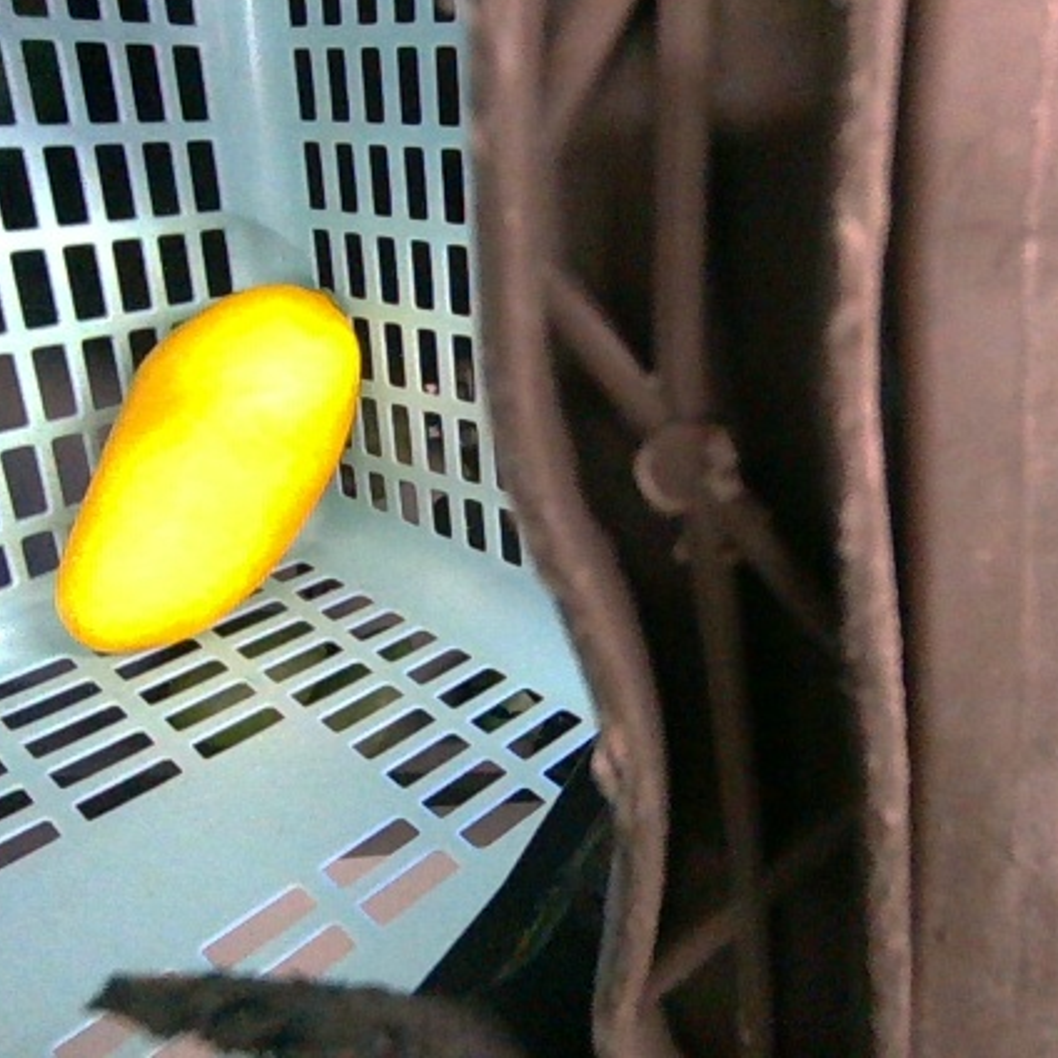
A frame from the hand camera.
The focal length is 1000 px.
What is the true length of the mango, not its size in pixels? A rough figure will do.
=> 12 centimeters
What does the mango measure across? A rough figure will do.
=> 6 centimeters
